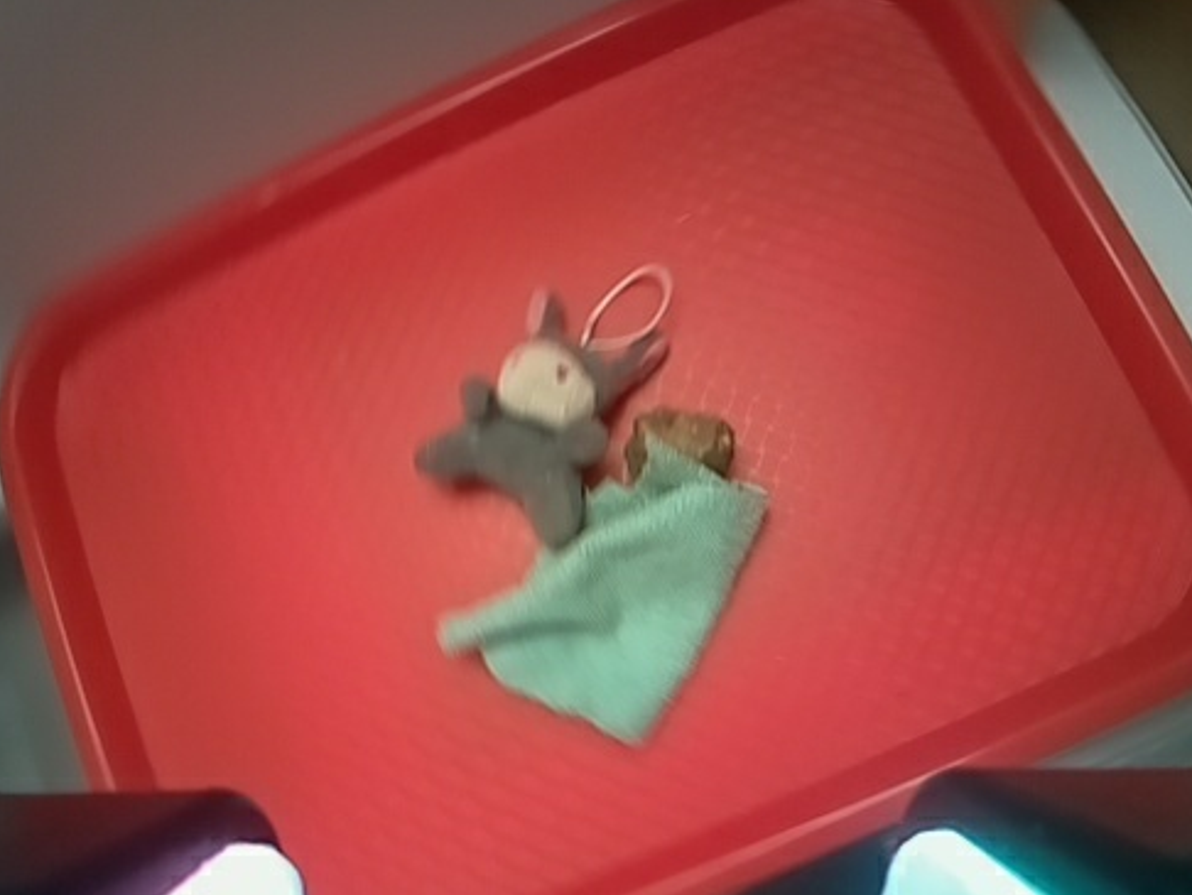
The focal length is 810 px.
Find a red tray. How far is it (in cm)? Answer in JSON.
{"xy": [1014, 543], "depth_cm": 26.5}
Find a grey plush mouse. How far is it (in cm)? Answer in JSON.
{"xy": [531, 437], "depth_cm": 26.3}
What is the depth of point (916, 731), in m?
0.264
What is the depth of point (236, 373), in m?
0.314
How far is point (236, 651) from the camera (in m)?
0.302
